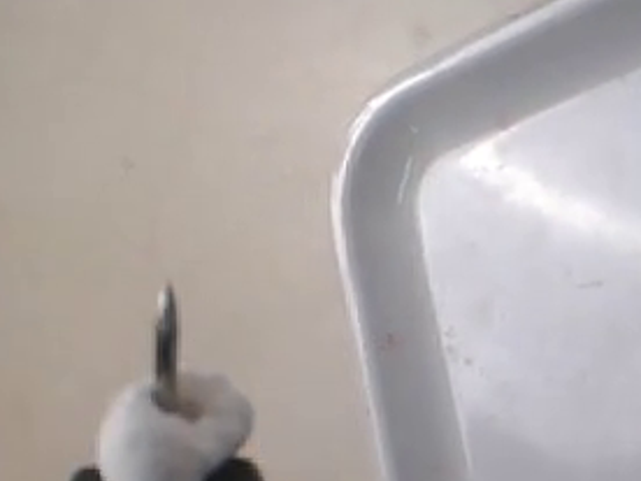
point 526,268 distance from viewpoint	25 centimetres
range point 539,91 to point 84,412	20 centimetres
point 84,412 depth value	38 centimetres
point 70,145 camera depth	39 centimetres
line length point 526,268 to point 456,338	2 centimetres
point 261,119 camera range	32 centimetres
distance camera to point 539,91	25 centimetres
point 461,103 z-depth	26 centimetres
